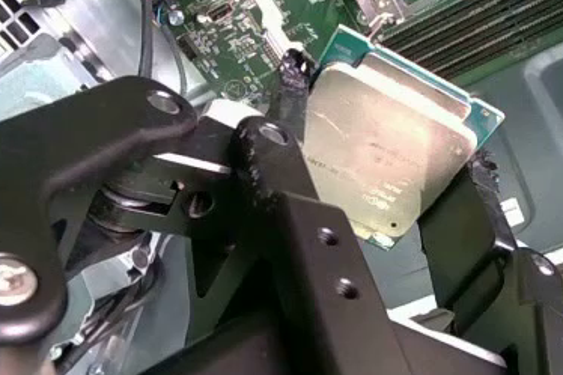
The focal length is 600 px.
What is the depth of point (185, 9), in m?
0.312
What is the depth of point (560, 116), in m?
0.280
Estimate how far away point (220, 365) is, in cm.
6.9
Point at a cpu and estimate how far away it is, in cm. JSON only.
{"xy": [384, 157], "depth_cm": 14.6}
